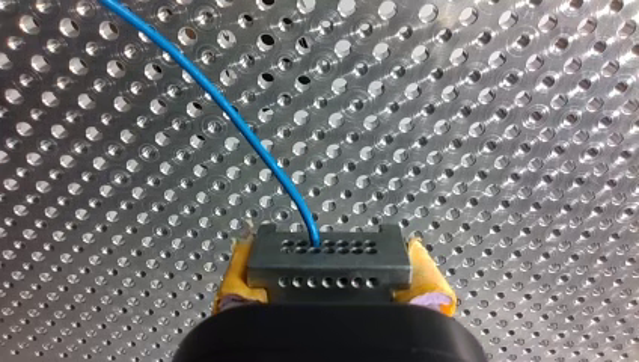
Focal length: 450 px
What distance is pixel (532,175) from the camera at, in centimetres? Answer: 27.7 centimetres
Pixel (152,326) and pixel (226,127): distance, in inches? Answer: 7.5 inches
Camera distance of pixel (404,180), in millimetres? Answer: 281 millimetres
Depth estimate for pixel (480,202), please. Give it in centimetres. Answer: 28.8 centimetres
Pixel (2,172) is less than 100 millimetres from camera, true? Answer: no
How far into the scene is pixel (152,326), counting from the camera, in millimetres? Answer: 362 millimetres
